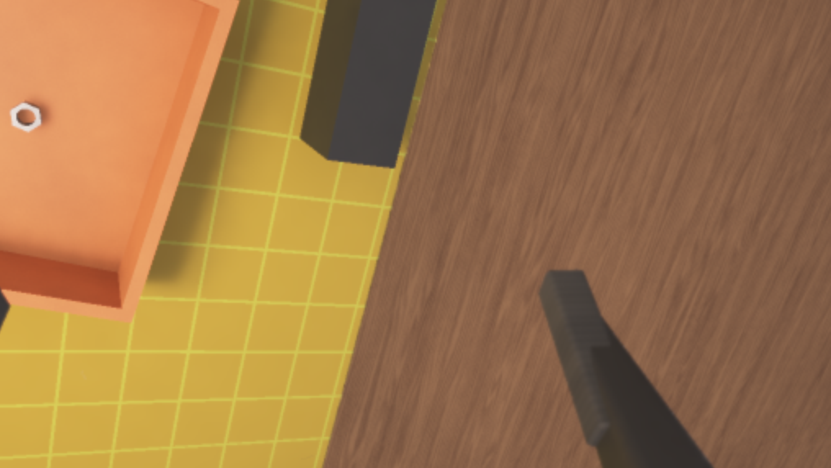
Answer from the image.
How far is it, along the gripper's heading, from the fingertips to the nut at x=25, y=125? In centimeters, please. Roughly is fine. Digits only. 19
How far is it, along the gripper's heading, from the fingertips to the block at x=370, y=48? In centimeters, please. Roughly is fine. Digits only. 22
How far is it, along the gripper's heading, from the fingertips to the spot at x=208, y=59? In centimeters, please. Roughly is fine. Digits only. 19
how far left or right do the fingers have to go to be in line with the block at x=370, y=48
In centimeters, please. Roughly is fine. right by 3
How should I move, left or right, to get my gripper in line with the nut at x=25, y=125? left
